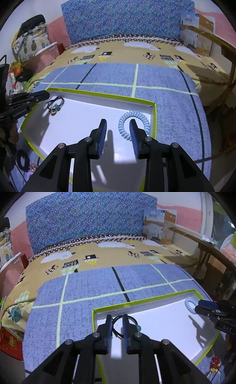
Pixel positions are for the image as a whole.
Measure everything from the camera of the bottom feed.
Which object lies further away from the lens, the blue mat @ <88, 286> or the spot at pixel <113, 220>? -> I think the spot at pixel <113, 220>.
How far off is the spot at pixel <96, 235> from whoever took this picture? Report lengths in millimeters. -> Estimated at 1027 millimeters.
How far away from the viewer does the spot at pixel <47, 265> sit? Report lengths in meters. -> I'd estimate 0.483 meters.
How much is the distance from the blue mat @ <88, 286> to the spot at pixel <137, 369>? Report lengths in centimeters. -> Just about 21.7 centimeters.
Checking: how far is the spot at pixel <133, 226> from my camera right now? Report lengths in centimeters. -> 108.8 centimeters, roughly.
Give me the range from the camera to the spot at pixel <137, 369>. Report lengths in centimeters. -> Its depth is about 9.9 centimeters.
